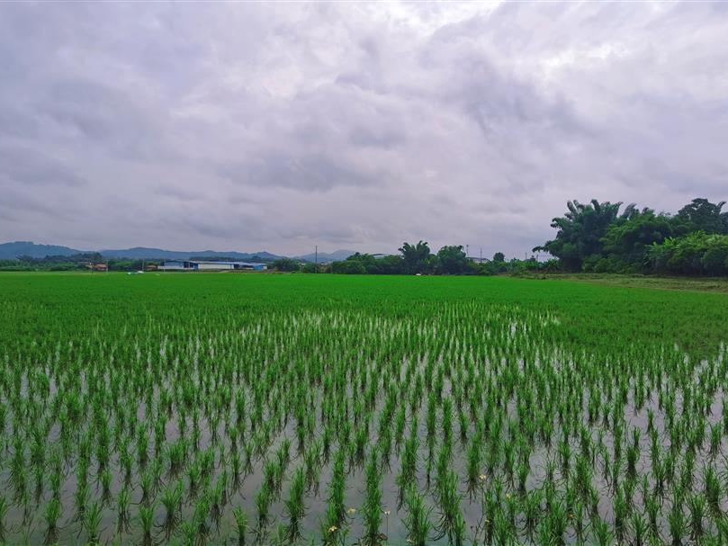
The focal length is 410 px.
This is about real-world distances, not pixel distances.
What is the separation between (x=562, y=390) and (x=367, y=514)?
3.33 meters

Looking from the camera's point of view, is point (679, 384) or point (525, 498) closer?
point (525, 498)

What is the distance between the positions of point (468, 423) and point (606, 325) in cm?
732

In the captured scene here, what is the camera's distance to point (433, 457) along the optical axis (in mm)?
3330

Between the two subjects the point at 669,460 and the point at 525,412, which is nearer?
the point at 669,460

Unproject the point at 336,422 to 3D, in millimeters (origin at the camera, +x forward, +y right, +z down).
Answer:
(3934, -265, 1446)

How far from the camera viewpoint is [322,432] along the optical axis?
150 inches

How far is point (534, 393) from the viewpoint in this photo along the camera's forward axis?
4.86 metres

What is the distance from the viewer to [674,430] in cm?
356

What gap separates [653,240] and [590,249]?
9.45 metres

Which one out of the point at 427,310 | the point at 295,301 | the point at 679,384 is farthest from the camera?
the point at 295,301

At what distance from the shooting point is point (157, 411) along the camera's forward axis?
14.4ft

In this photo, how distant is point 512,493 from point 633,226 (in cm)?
4313

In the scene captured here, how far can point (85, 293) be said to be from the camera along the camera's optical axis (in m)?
18.8

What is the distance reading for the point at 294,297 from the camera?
59.2 feet

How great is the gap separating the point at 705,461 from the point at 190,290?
22621mm

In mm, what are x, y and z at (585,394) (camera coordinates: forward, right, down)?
(4832, 2688, 1477)

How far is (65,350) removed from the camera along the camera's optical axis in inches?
276

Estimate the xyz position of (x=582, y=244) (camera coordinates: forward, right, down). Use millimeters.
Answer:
(45949, 25233, -3277)

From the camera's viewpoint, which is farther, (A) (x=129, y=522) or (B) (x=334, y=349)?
(B) (x=334, y=349)

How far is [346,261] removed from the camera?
6354cm

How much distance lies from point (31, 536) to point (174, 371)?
358cm

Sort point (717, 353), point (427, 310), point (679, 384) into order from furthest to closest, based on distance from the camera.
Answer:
1. point (427, 310)
2. point (717, 353)
3. point (679, 384)
